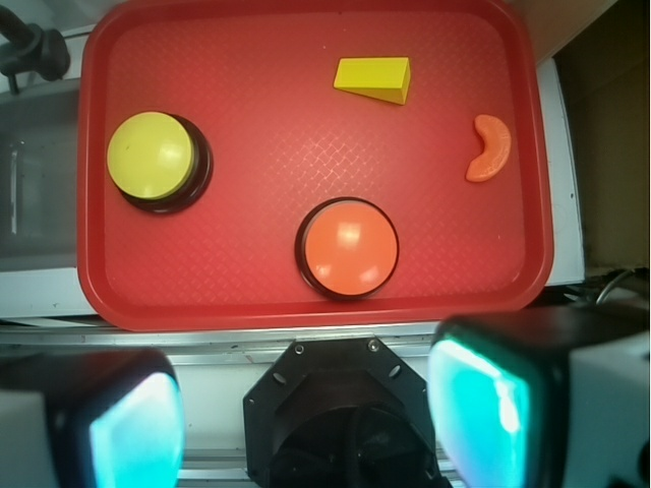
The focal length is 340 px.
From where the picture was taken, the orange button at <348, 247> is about 25.5 cm away.
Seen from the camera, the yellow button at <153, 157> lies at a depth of 25.5 cm.
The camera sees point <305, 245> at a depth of 25.9 cm.
